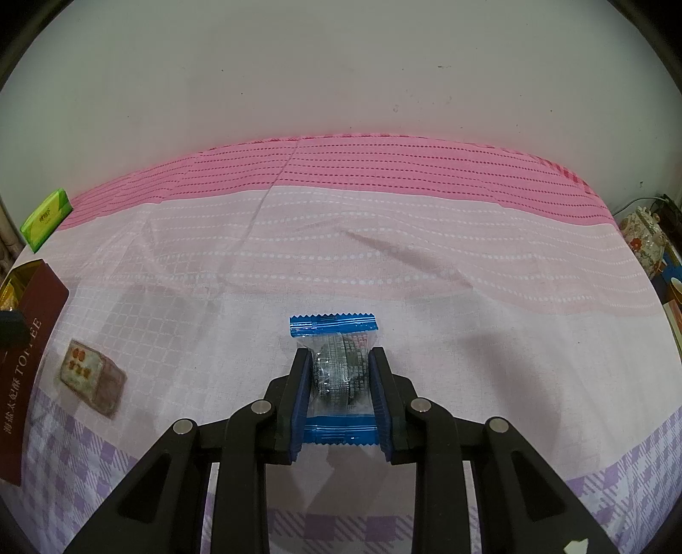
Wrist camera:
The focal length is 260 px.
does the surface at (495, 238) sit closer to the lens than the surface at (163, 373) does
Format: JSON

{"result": false}

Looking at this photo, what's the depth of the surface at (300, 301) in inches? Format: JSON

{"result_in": 6.0}

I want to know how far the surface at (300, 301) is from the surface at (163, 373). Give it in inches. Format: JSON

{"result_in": 3.7}

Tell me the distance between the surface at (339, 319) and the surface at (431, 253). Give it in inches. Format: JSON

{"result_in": 3.5}

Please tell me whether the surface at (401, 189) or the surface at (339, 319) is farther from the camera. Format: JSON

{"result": "surface at (401, 189)"}

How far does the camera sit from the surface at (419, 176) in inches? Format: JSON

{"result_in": 10.2}

